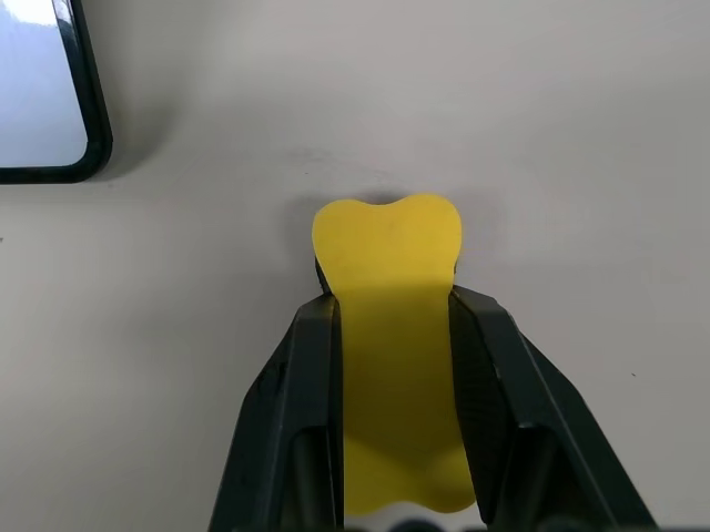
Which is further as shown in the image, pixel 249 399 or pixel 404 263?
pixel 404 263

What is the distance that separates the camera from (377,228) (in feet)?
0.308

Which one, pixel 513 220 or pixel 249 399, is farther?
pixel 513 220

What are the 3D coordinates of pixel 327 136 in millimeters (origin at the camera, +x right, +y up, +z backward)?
(-6, 34, -116)

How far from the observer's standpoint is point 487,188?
0.394 ft

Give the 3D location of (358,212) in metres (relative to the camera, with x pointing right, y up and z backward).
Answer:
(0.002, 0.011, -0.095)

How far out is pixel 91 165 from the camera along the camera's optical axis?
0.346 ft

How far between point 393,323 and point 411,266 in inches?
0.49

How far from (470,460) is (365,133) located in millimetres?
82

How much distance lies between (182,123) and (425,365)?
3.33 inches

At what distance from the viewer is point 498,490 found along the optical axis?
67mm

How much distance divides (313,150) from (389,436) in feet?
0.240

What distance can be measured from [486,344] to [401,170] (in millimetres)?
61

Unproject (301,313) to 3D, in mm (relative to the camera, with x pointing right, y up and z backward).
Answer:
(-9, -9, -79)

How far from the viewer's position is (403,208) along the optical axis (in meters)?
0.095

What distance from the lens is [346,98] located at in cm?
11.6

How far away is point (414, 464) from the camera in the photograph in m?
0.086

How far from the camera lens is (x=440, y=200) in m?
0.096

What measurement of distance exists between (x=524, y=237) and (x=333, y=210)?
60mm

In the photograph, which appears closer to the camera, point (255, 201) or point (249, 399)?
point (249, 399)

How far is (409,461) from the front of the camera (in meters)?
0.086
